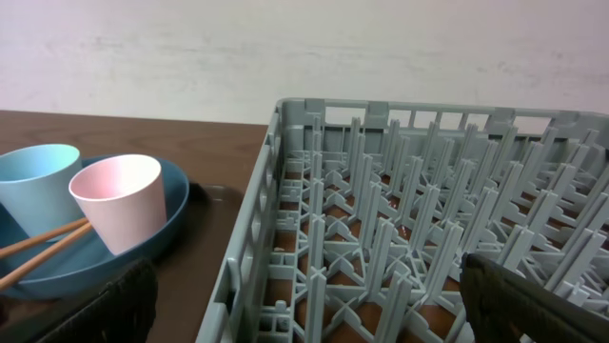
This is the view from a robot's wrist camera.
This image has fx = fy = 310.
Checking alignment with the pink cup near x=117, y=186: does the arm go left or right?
left

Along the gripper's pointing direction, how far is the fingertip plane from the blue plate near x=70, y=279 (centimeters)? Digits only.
10.7

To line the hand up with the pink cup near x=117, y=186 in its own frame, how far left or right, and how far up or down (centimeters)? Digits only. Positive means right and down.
-18.7, 7.2

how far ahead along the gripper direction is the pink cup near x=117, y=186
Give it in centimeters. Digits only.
20.2

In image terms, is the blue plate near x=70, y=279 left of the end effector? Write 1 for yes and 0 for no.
1

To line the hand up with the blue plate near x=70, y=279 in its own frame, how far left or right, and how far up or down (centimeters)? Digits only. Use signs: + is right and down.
-17.9, 10.4

